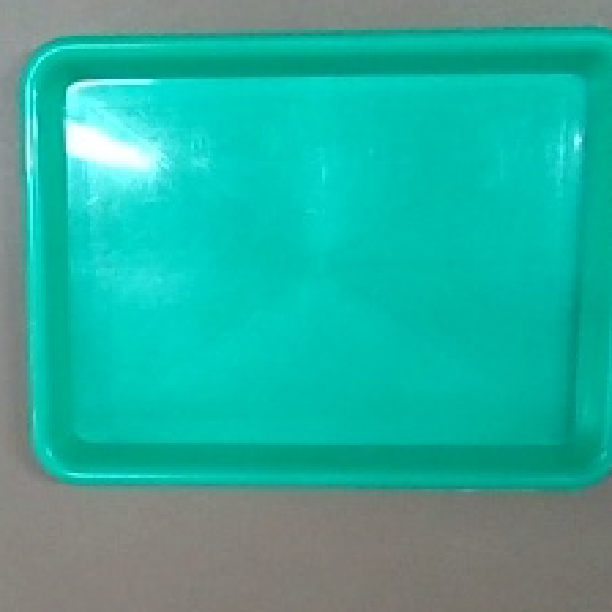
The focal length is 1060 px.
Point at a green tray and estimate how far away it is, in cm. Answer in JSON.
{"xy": [331, 258], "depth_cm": 61.3}
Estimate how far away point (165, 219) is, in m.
0.616
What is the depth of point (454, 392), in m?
0.622
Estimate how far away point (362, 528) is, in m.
0.641
